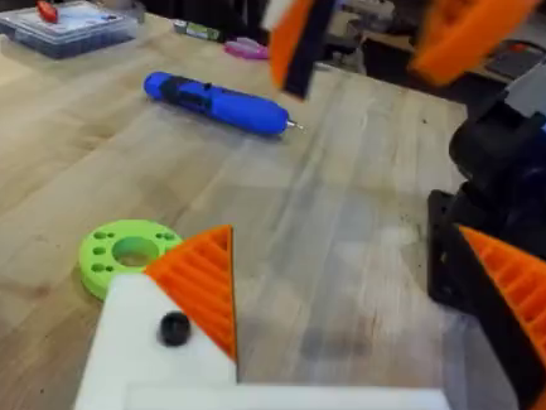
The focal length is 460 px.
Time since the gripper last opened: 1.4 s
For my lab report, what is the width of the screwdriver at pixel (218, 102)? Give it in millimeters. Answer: 46 millimeters
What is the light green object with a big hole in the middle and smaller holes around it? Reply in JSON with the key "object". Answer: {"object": "round plastic ring"}
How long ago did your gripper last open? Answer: 1.4 seconds ago
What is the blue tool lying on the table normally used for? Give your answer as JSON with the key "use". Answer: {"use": "driving screws in or out"}
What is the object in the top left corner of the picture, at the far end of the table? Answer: It is a clear plastic box.
